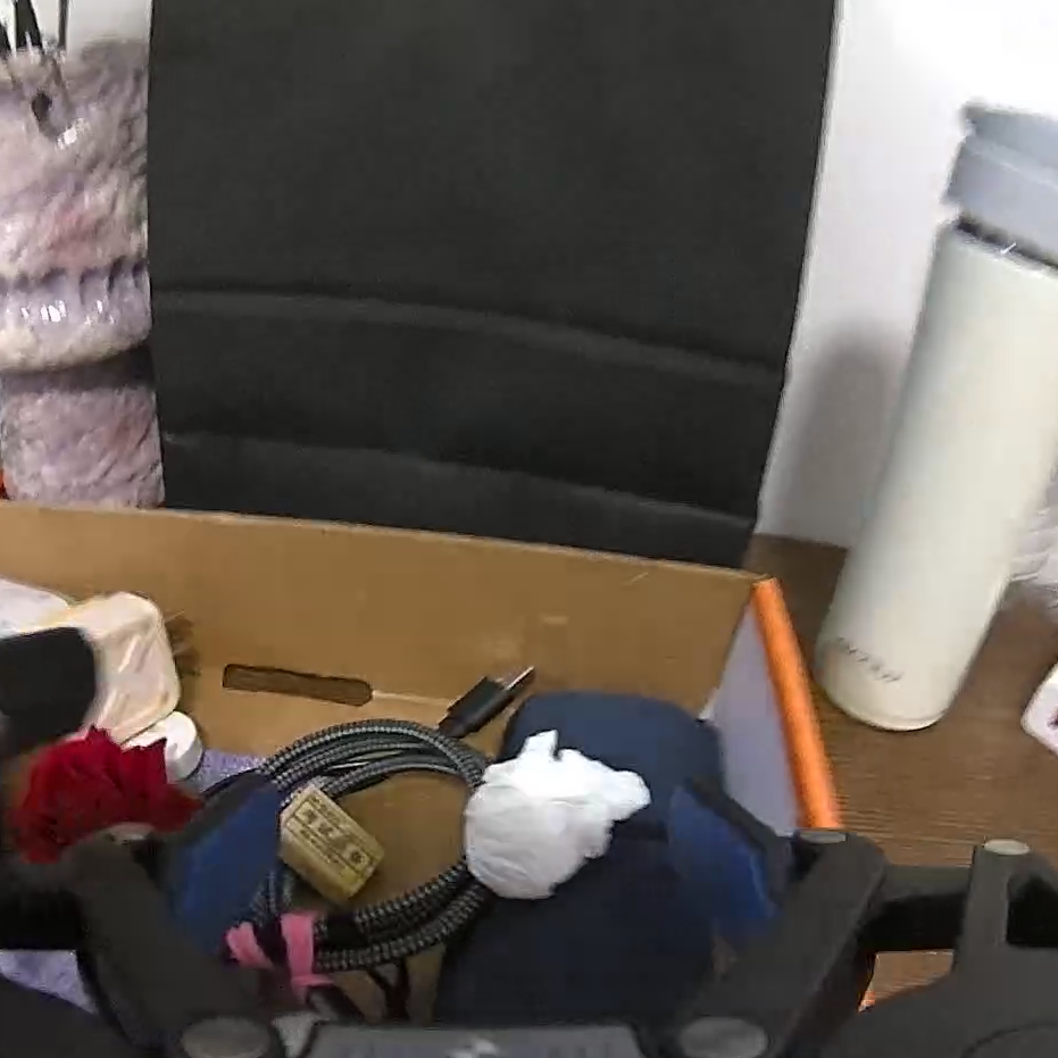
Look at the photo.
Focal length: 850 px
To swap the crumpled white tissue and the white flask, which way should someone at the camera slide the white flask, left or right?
left
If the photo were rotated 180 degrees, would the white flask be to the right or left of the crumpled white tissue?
left
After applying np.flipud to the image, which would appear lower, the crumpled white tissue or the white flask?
the white flask
